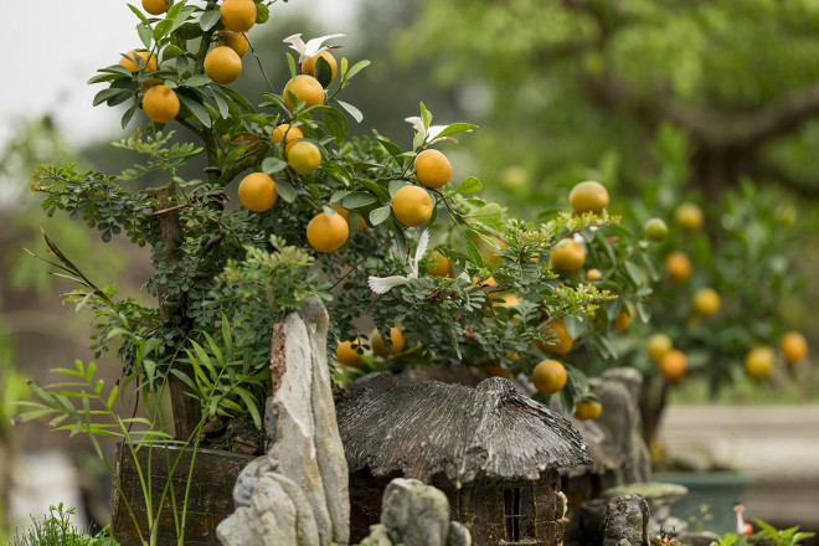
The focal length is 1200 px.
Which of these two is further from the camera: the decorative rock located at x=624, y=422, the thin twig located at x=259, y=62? the decorative rock
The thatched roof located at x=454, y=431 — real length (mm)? ~177 mm
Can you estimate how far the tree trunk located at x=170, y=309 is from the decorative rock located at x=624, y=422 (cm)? ~47.1 cm
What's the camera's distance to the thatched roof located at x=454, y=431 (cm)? ~84.9 cm
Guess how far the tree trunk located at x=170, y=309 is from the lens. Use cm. ~91.2 cm
